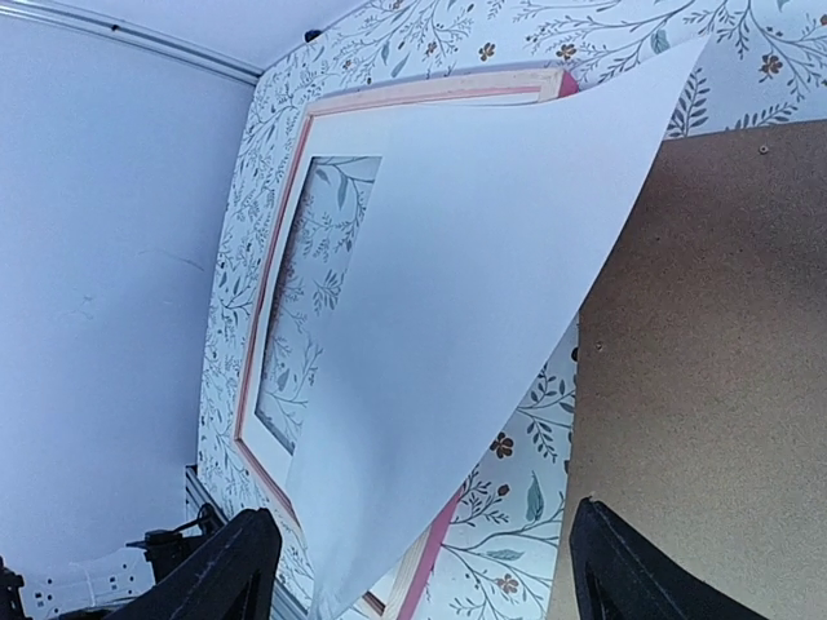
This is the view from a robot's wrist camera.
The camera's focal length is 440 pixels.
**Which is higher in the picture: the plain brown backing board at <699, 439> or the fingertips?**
The plain brown backing board at <699, 439>.

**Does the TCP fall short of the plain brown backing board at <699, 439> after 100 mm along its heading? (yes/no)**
No.

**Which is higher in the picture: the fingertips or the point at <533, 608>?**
The fingertips.

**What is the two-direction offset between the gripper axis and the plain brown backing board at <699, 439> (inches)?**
right: 5.4, down: 1.9

